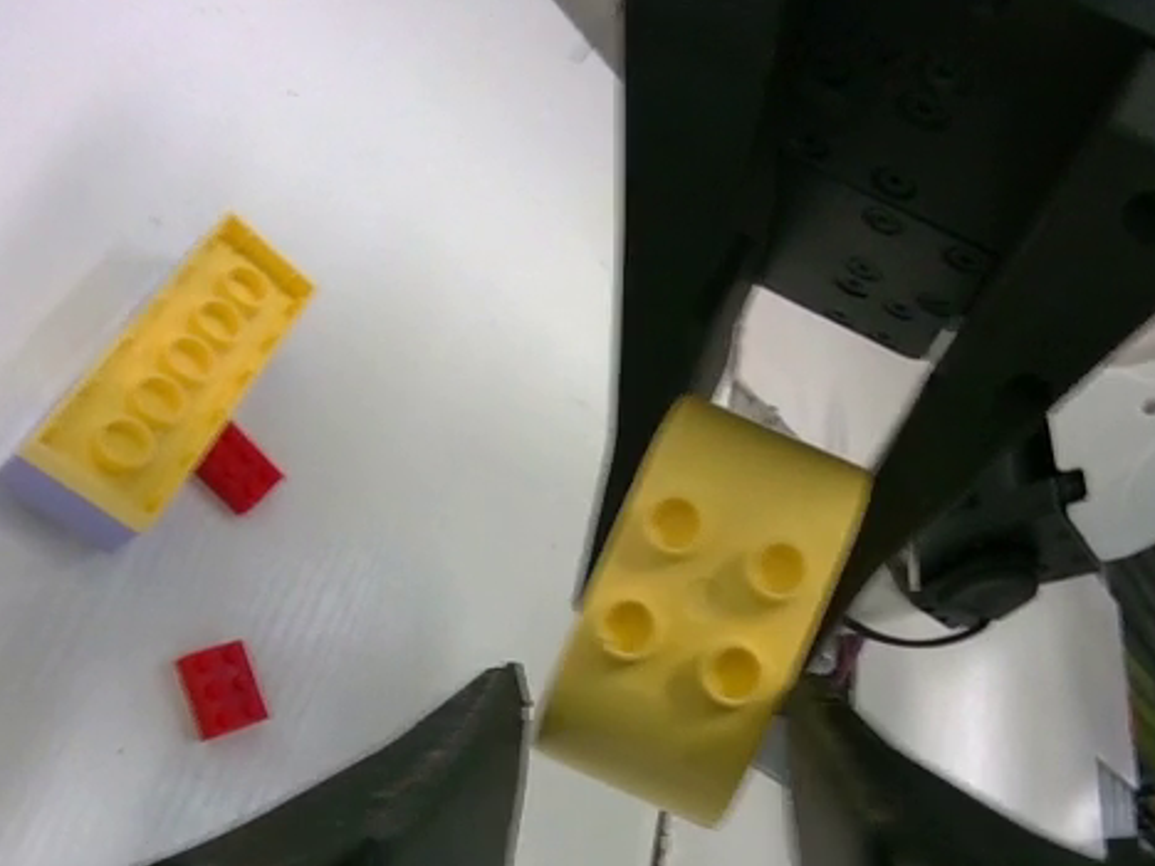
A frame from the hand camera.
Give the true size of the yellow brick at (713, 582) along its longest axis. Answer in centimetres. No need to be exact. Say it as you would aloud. six centimetres
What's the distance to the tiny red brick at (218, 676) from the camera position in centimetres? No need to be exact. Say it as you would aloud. twenty-six centimetres
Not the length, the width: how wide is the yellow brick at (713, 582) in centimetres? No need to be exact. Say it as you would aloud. three centimetres
